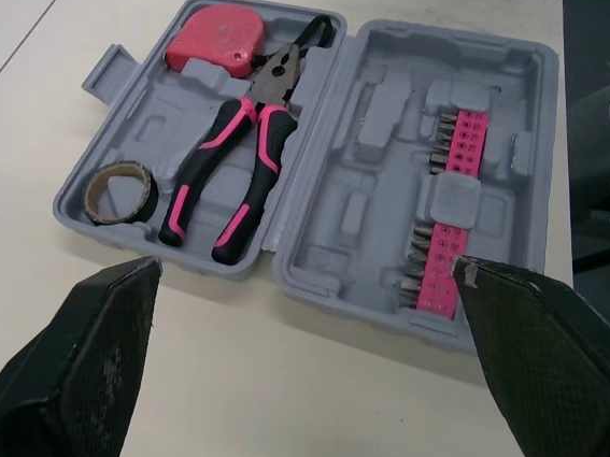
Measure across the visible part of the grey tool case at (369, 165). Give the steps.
Real size ≈ 25.5 cm
Edge pixels: (98, 98), (546, 209)
Size in the image = √((546 - 98)² + (209 - 98)²) = 462 px
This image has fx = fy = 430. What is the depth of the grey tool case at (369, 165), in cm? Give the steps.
Depth = focal length · real size / size in the image = 430 · 25.5 / 462 = 23.7 cm
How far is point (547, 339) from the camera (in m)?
0.068
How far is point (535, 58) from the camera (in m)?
0.251
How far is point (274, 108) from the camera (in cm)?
24.6
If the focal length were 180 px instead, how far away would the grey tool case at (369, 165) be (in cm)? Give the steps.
Depth = focal length · real size / size in the image = 180 · 25.5 / 462 = 9.9 cm
